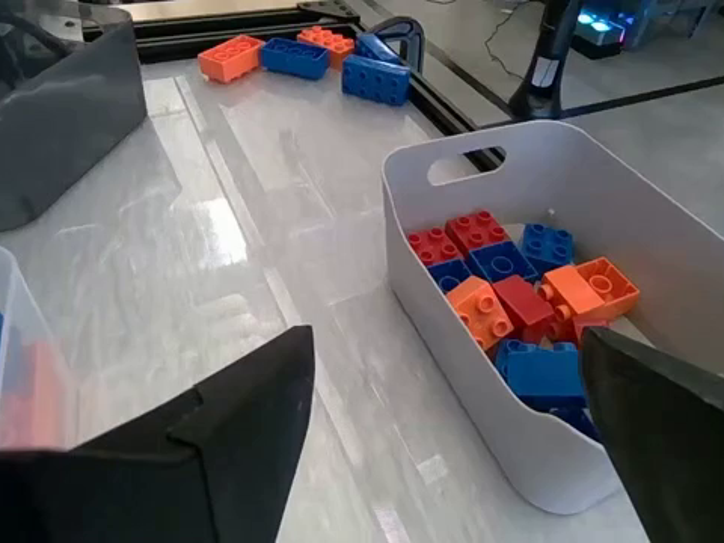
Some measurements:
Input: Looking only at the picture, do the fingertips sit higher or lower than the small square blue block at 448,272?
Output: Lower.
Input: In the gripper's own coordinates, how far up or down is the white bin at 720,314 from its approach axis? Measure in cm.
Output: Down 5.2 cm.
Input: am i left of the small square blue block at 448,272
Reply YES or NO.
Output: YES.
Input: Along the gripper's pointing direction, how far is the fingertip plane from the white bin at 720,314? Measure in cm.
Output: 12.8 cm.
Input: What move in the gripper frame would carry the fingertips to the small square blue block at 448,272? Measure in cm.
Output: Right 2.0 cm, down 4.7 cm and forward 17.4 cm.
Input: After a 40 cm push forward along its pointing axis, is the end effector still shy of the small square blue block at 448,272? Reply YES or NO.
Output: NO.
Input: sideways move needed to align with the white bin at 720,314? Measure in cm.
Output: Right 15.5 cm.
